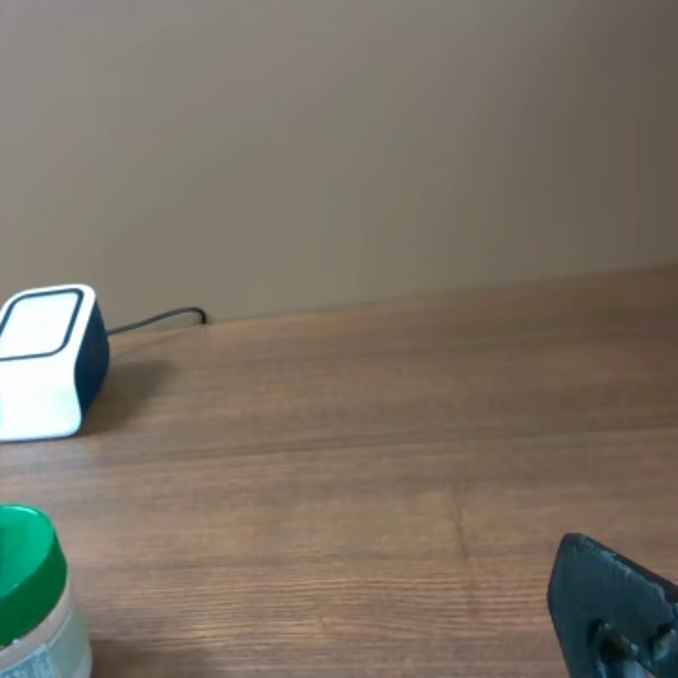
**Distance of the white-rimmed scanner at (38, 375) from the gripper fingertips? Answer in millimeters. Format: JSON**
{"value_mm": 415}

